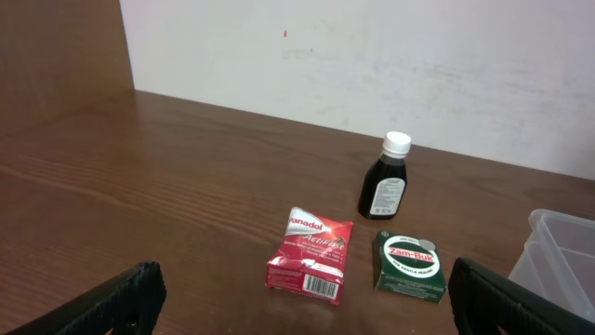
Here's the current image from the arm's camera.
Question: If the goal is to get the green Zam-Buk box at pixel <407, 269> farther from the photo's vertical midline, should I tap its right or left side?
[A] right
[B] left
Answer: B

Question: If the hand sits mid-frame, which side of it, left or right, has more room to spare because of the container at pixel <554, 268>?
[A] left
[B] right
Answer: A

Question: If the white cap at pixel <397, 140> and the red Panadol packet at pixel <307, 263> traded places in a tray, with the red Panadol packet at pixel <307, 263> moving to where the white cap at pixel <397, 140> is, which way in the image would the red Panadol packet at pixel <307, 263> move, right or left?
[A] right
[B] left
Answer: A

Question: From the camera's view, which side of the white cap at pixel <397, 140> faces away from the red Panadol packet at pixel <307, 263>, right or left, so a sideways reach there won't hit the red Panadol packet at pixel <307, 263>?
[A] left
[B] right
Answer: B

